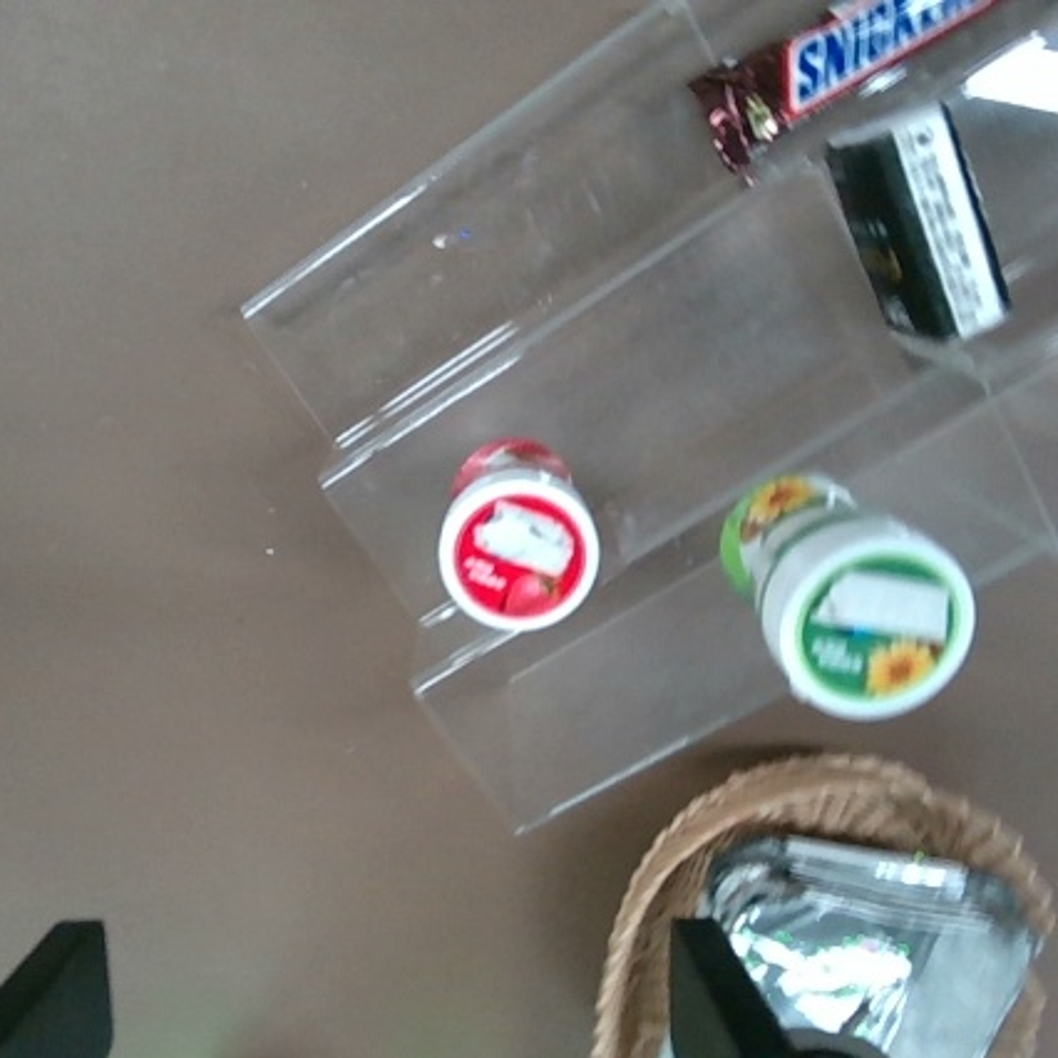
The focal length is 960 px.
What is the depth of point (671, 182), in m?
0.439
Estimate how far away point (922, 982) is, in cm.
50.3
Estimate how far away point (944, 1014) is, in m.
0.505
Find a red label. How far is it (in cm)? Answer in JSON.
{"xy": [522, 547], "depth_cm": 32.6}
